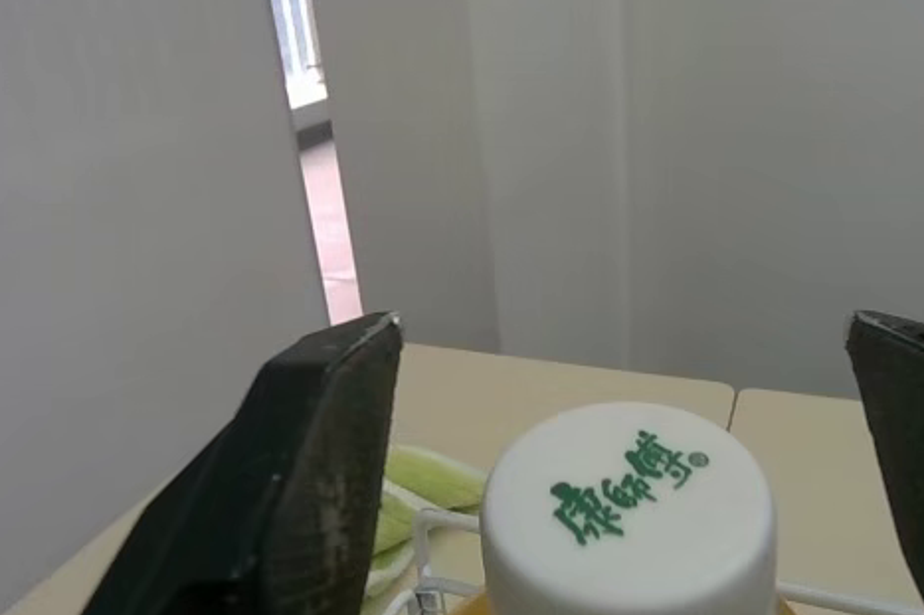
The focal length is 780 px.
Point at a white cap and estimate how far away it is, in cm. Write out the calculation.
Position in the image: (630, 532)
Opposite edges: (485, 566), (774, 566)
Size in pixels = 774 - 485 = 289 px
Physical size ~ 2.7 cm
Distance from the camera = focal length * physical size / size in pixels = 780 * 2.7 / 289 = 7.3 cm
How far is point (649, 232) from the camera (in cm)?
91.2
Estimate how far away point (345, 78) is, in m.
0.805
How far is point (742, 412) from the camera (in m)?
0.607
